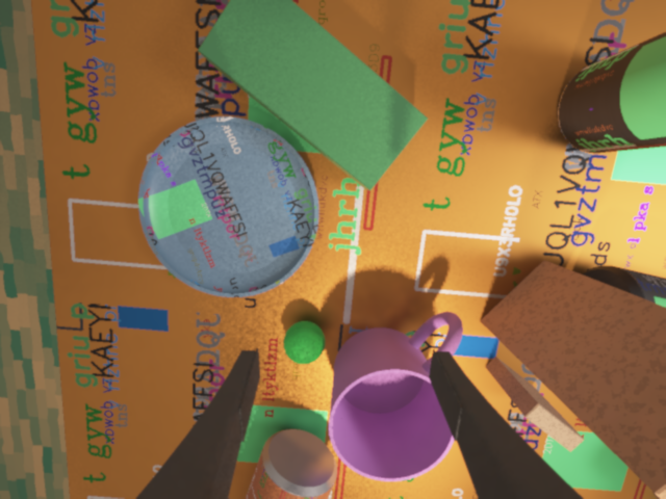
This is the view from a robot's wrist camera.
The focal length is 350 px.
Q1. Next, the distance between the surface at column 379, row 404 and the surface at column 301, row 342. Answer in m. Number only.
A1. 0.102

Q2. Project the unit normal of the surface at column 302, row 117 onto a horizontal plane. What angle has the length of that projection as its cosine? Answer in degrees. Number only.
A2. 90

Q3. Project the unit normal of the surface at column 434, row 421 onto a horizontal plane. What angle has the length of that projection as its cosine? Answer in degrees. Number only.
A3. 3

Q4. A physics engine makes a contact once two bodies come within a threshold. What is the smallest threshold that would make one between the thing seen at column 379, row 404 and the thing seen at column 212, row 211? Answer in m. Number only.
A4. 0.077

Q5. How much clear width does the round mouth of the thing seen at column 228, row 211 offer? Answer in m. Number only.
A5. 0.134

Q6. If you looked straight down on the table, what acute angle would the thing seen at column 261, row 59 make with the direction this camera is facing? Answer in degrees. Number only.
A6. 53

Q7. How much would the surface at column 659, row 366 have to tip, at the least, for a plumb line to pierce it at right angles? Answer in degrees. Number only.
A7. 90

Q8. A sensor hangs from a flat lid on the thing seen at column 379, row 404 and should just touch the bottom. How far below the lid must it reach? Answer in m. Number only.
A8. 0.066

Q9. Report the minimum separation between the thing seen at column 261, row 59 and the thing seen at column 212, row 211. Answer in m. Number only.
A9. 0.009

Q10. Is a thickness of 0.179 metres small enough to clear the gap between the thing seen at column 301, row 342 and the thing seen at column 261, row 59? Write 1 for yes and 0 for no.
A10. 0

